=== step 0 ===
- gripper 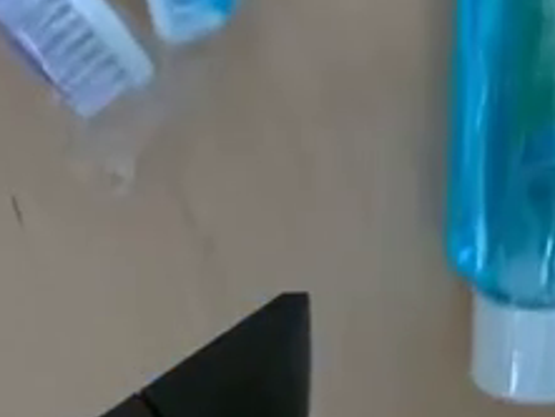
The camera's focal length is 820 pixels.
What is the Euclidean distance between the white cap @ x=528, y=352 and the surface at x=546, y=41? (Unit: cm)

6

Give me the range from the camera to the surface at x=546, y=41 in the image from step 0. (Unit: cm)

14

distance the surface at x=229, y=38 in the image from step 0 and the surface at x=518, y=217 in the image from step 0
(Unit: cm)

6

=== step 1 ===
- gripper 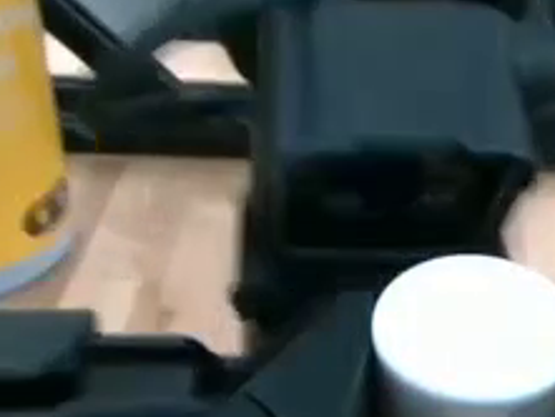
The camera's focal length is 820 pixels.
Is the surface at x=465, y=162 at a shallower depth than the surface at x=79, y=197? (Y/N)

Y.

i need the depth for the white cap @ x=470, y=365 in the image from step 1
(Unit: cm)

8

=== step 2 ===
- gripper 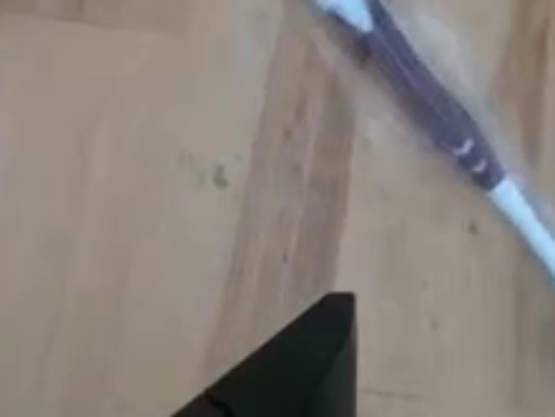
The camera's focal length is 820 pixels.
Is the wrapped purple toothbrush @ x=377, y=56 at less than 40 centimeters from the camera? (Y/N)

Y.

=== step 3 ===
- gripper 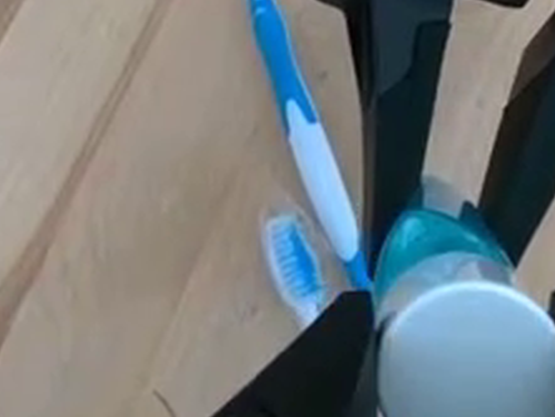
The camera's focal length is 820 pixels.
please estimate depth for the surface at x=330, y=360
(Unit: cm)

8

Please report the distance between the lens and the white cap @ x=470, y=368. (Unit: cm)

9

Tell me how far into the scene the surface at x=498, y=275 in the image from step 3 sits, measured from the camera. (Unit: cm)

10

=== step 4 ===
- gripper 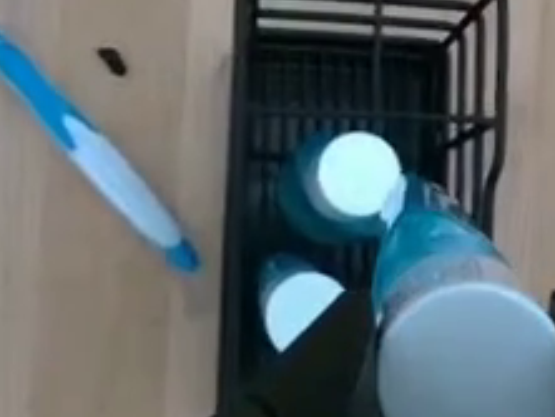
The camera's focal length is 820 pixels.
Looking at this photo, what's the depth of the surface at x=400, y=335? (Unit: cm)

9

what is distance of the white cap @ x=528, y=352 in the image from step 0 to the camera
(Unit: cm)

15

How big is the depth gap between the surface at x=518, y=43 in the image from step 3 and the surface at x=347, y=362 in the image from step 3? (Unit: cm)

23

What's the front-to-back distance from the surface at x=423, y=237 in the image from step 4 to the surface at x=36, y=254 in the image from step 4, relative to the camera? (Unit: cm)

19

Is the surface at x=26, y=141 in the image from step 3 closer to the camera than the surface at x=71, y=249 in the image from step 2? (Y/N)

N.

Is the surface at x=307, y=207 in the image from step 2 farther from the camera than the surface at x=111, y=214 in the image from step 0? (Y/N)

Y.

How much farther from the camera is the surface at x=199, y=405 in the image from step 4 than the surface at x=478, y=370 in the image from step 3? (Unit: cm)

22

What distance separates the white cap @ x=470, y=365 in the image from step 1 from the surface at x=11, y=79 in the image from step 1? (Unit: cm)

34

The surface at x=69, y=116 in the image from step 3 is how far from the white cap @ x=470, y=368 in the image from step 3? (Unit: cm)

23

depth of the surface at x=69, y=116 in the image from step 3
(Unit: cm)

29

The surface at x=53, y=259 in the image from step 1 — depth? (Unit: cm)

44

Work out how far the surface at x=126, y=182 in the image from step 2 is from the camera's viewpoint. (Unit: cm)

20

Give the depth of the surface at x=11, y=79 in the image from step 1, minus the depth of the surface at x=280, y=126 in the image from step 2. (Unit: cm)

18

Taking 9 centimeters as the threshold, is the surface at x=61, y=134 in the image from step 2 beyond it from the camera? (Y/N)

Y.

